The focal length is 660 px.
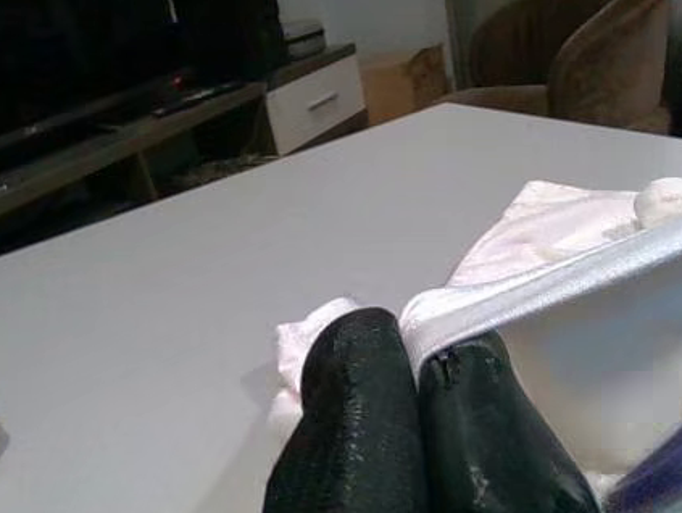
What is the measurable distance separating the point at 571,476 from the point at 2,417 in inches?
16.37

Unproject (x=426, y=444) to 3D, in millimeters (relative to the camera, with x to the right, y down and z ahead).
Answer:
(9, 20, 68)

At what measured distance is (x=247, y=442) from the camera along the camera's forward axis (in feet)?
1.076

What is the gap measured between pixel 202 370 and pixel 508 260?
0.200 metres

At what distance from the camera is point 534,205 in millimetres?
492

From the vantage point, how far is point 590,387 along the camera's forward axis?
0.101 metres

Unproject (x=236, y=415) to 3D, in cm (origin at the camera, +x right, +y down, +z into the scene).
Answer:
(-5.6, 8.6, 35.1)

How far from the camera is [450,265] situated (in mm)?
450

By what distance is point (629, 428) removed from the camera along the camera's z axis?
10.3cm

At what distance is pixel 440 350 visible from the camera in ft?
0.267

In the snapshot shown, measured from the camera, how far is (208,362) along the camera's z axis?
40.6 cm

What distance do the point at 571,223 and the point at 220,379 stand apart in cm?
24.7

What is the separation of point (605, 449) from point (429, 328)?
41 mm

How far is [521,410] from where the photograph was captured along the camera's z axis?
68mm

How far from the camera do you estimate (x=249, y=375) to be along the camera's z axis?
15.07 inches

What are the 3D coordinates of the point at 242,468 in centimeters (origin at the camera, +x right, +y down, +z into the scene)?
(-4.7, 10.2, 31.1)
